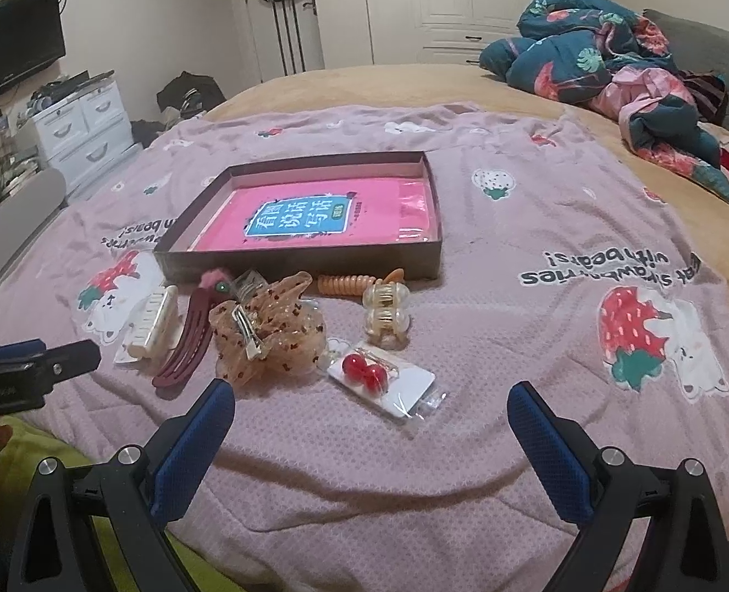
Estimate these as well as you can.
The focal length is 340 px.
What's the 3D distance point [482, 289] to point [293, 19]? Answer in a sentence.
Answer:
It's about 343.1 centimeters.
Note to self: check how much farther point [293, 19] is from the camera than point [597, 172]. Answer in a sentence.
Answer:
Point [293, 19] sits 193.5 centimeters further back.
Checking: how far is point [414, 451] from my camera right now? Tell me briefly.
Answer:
Maybe 19.1 centimeters.
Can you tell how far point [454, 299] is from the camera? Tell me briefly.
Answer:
28.2 centimeters, roughly.
